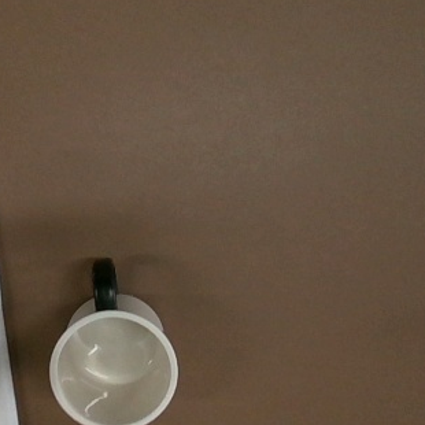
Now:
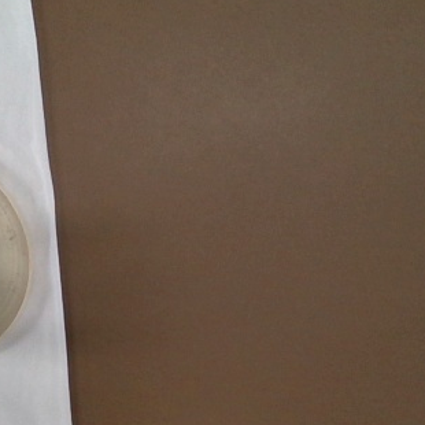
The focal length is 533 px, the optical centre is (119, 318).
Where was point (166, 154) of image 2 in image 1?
[128, 229]
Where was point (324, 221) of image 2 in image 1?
[314, 299]
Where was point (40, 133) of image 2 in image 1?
out of view
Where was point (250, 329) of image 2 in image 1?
[233, 423]
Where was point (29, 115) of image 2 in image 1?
out of view
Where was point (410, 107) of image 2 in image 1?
[409, 169]
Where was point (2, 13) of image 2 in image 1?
out of view
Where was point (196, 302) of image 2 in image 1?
hidden
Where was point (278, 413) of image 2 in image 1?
out of view
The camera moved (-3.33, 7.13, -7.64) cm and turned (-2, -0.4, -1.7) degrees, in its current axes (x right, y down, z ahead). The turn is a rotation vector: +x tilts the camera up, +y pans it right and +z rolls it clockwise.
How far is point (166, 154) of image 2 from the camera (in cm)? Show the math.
Match in image 1: (128, 229)
Lens distortion: small
Corrected for the turn = (128, 229) rotated by (2, 0.4, 1.7) degrees = (135, 210)
Disparity in y = 210 − 154 = 56 px
Pixels from centre = 210 − 318 = -108 px
Depth = (focal length × move down − pixels from centre × move ahead) ÷ disparity = (533 × 7.13 − (-108) × (-7.64)) ÷ 56 = (3800.29 − 825.12) ÷ 56 = 2975.17 ÷ 56 = 53.1 cm
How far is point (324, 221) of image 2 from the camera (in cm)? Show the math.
Match in image 1: (314, 299)
Lens distortion: small
Corrected for the turn = (314, 299) rotated by (2, 0.4, 1.7) degrees = (319, 286)
Disparity in y = 286 − 221 = 65 px
Pixels from centre = 286 − 318 = -32 px
Depth = (focal length × move down − pixels from centre × move ahead) ÷ disparity = (533 × 7.13 − (-32) × (-7.64)) ÷ 65 = (3800.29 − 244.48) ÷ 65 = 3555.81 ÷ 65 = 54.7 cm
